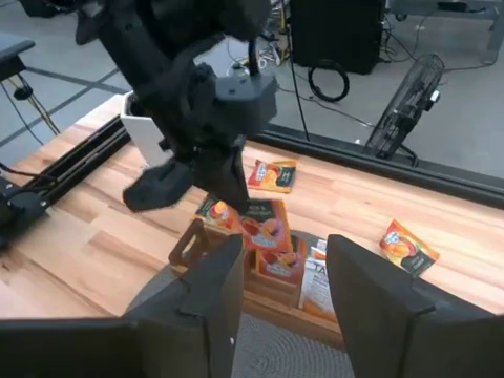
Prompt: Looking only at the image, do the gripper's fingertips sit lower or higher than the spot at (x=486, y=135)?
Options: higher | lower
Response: lower

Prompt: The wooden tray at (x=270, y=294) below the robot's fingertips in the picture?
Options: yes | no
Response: yes

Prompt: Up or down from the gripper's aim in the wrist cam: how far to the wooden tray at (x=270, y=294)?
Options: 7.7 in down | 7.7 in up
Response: 7.7 in down

